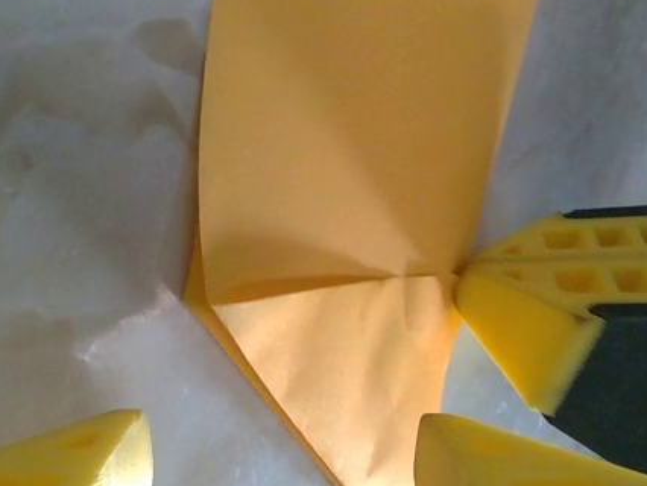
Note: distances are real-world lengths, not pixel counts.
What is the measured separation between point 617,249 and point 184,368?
0.117m

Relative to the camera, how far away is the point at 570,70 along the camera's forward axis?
19.2cm

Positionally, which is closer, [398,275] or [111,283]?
[111,283]

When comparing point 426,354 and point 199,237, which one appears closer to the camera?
point 199,237

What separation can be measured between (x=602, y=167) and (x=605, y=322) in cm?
11.8

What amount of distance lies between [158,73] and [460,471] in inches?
2.72

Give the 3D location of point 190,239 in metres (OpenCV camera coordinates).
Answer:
(-0.023, -0.001, 0.101)

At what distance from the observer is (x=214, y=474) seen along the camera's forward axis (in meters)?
0.123

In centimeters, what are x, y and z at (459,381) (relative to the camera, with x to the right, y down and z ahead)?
(4.3, 4.4, 19.6)

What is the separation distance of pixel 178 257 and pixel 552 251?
10.8 centimetres

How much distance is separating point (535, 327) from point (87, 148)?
0.114 metres

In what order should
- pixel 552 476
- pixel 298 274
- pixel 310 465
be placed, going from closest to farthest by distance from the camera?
pixel 552 476, pixel 298 274, pixel 310 465

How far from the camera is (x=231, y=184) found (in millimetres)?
104

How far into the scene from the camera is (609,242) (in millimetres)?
170

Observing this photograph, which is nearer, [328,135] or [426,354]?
[328,135]

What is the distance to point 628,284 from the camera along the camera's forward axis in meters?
0.153

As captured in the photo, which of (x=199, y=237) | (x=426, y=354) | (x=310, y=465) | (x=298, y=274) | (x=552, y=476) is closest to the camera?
(x=552, y=476)

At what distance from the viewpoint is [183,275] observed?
10.2 cm

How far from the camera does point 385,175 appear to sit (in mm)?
136

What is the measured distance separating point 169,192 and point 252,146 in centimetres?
1.8

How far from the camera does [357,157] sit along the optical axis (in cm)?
12.7

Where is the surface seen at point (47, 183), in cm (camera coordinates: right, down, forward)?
(-3.8, -0.8, 8.0)

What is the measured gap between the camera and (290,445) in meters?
0.139
